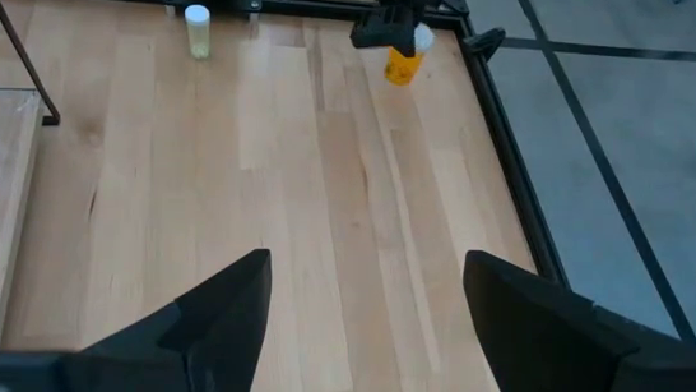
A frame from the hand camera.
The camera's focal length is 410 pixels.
distance camera to pixel 272,9: 0.571m
pixel 450,220 camera distance: 0.492m
proximity winner pixel 205,46 vs pixel 440,36: Pixel 205,46
pixel 131,335 distance from viewpoint: 0.062m
lens-to-pixel 588,261 distance: 1.684m
pixel 9,77 range from camera: 0.430m
pixel 205,46 to pixel 9,77 dist: 0.213m
